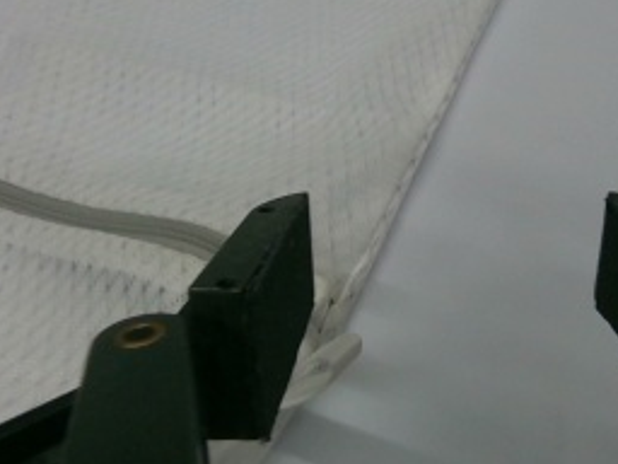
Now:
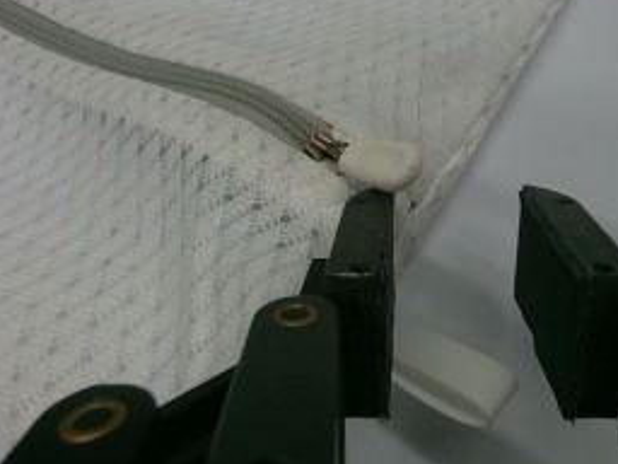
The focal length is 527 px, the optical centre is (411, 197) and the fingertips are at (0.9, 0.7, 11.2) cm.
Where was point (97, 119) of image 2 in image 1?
[69, 268]
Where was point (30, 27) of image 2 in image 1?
[3, 197]
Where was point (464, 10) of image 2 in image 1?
[359, 140]
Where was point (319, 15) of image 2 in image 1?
[245, 157]
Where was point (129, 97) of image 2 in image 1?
[94, 247]
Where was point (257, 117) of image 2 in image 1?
[200, 252]
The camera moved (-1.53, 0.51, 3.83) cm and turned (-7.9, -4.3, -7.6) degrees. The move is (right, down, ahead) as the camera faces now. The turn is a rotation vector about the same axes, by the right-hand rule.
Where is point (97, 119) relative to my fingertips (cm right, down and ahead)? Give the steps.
Match in image 1: (69, 268)
Lens distortion: small
Without the rotation = (69, 268) rotated by (7.9, 4.3, 7.6) degrees = (122, 153)
Parallax in y = 153 - 119 = 34 px
Pixels from centre = 153 - 197 = -44 px
Depth = (focal length * move down - pixels from centre * move ahead) / parallax = (527 * 0.51 - (-44) * 3.83) / 34 = (268.77 - (-168.52)) / 34 = 437.29 / 34 = 12.9 cm
Right of the camera = (x - centre x) * depth / focal length = (97 - 411) * 12.9 / 527 = -7.7 cm
Down from the camera = (y - centre y) * depth / focal length = (119 - 197) * 12.9 / 527 = -1.9 cm
Offset = (right, down, depth) - fingertips = (-7.7, -1.9, 12.9) - (0.9, 0.7, 11.2) = (-8.6, -2.6, 1.7) cm
If I closed now, would that point be between the fingertips? no
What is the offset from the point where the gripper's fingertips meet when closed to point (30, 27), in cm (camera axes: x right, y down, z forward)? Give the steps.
Match in image 1: (3, 197)
Lens distortion: small
Without the rotation = (3, 197) rotated by (7.9, 4.3, 7.6) degrees = (65, 76)
Parallax in y = 76 - 27 = 49 px
Pixels from centre = 76 - 197 = -121 px
Depth = (focal length * move down - pixels from centre * move ahead) / parallax = (527 * 0.51 - (-121) * 3.83) / 49 = (268.77 - (-463.43)) / 49 = 732.2 / 49 = 14.9 cm
Right of the camera: about -10.9 cm
Down from the camera: about -4.9 cm
Offset = (right, down, depth) - fingertips = (-10.9, -4.9, 14.9) - (0.9, 0.7, 11.2) = (-11.8, -5.6, 3.7) cm
If I closed now, would that point be between the fingertips? no
